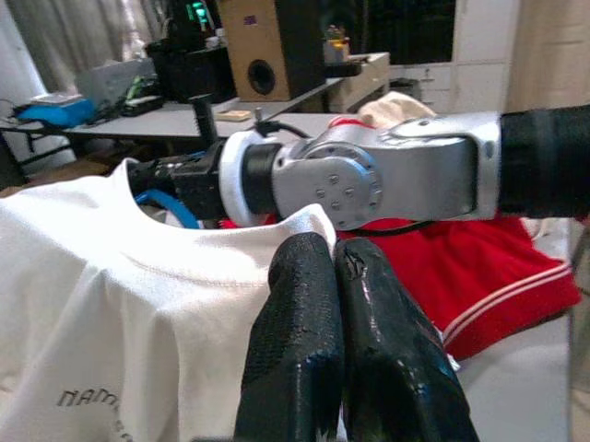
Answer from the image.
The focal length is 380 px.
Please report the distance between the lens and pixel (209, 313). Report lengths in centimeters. 11.7 centimeters
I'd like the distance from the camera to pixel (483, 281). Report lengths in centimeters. 33.4 centimeters
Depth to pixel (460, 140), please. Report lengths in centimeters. 18.8 centimeters
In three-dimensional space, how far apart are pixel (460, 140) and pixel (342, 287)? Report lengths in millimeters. 144 millimeters
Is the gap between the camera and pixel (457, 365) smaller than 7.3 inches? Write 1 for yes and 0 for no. 0
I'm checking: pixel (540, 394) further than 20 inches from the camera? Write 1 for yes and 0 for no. 0
